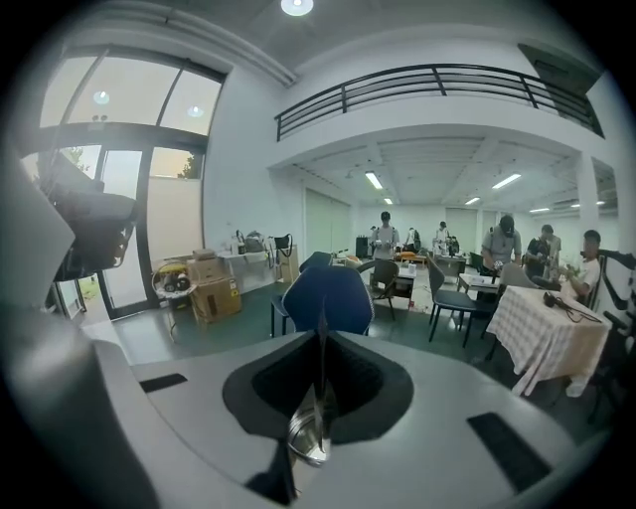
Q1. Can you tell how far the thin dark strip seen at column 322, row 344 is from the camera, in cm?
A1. 10 cm.

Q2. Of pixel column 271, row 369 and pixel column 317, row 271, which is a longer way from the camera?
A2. Pixel column 317, row 271.

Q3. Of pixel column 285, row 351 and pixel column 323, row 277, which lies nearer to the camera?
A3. Pixel column 285, row 351.

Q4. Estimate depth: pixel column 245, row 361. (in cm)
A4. 6 cm.

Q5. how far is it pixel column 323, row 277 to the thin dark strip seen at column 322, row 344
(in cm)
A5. 58 cm.

